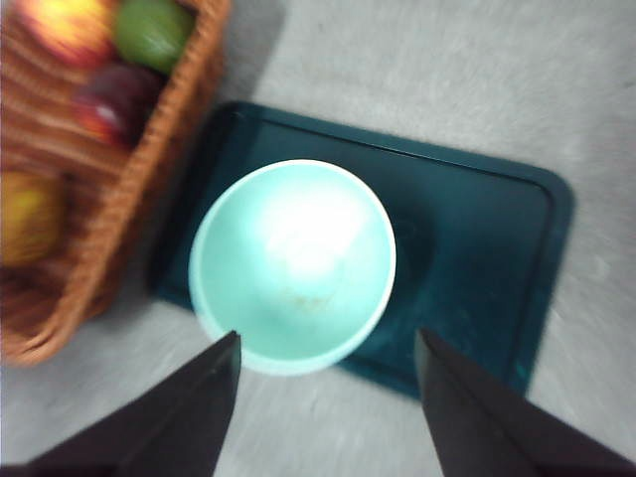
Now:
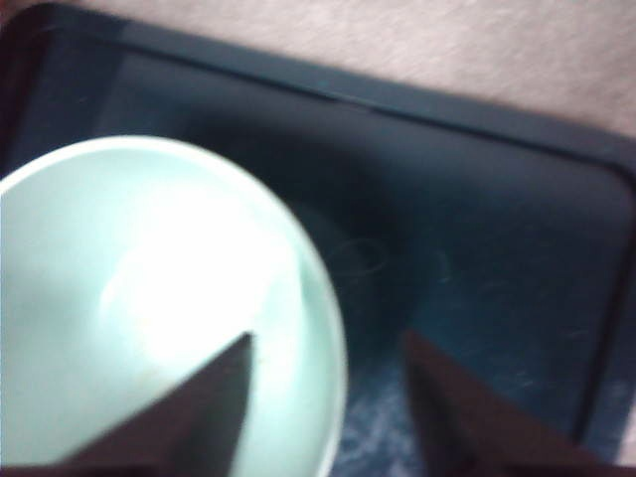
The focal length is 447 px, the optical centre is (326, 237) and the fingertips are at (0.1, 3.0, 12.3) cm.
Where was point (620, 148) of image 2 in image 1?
[537, 174]
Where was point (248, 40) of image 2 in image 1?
[342, 121]
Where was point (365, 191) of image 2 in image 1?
[404, 196]
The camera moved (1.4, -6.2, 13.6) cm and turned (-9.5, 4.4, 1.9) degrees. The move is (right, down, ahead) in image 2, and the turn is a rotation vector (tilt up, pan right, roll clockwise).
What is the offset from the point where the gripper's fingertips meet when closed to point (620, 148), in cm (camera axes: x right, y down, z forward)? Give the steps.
Match in image 1: (537, 174)
Lens distortion: small
Without the rotation = (537, 174) rotated by (9.5, -4.4, -1.9) degrees = (500, 93)
Parallax in x = 500 - 620 = -120 px
Pixels from centre = 500 - 326 = 174 px
Depth = (focal length * move right - pixels from centre * move ahead) / parallax = (447 * 1.4 - 174 * 13.6) / (-120) = (625.8 - 2366.4) / (-120) = -1740.6 / (-120) = 14.5 cm
Right of the camera = (x - centre x) * depth / focal length = (620 - 326) * 14.5 / 447 = 9.5 cm
Down from the camera = (y - centre y) * depth / focal length = (148 - 237) * 14.5 / 447 = -2.9 cm
From the fingertips = (right, down, depth) - fingertips = (9.5, -2.9, 14.5) - (0.1, 3.0, 12.3) = (9.4, -5.9, 2.2) cm
Is that point where the fingertips would close? no
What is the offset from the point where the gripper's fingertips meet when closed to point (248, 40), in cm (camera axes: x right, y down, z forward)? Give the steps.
Match in image 1: (342, 121)
Lens distortion: small
Without the rotation = (342, 121) rotated by (9.5, -4.4, -1.9) degrees = (302, 38)
Parallax in x = 302 - 248 = 54 px
Pixels from centre = 302 - 326 = -24 px
Depth = (focal length * move right - pixels from centre * move ahead) / parallax = (447 * 1.4 - (-24) * 13.6) / 54 = (625.8 - (-326.4)) / 54 = 952.2 / 54 = 17.6 cm
Right of the camera = (x - centre x) * depth / focal length = (248 - 326) * 17.6 / 447 = -3.1 cm
Down from the camera = (y - centre y) * depth / focal length = (40 - 237) * 17.6 / 447 = -7.8 cm
From the fingertips = (right, down, depth) - fingertips = (-3.1, -7.8, 17.6) - (0.1, 3.0, 12.3) = (-3.2, -10.8, 5.3) cm
Is that point where the fingertips would close? no
